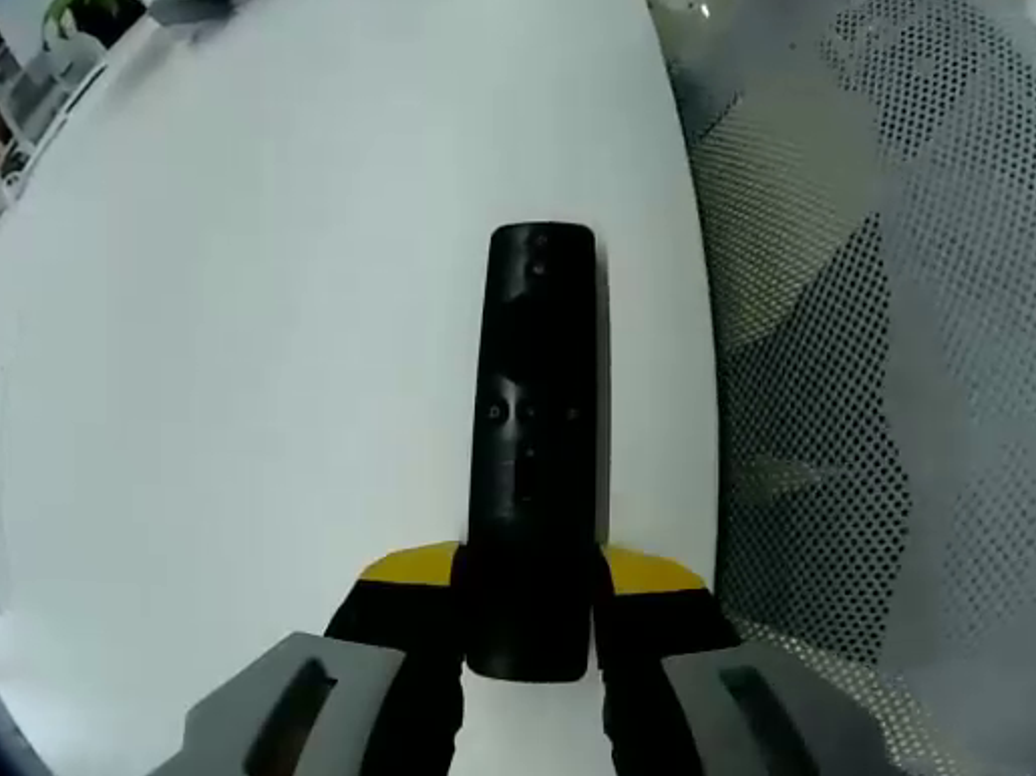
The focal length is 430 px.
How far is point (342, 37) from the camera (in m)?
0.225
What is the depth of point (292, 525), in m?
0.127
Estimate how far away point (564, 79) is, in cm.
19.6
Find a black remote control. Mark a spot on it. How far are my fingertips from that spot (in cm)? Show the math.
Where the fingertips would meet: pixel (529, 501), depth ~ 12.4 cm
Black remote control: pixel (526, 565), depth ~ 10.1 cm
Forward = object depth - fingertip depth = 10.1 - 12.4 = -2.3 cm
Right of the fingertips ~ -0.1 cm
Down from the fingertips ~ 1.0 cm
Total distance = sqrt(forward**2 + right**2 + down**2) = sqrt((-2.3)**2 + (-0.1)**2 + 1.0**2) = 2.5 cm
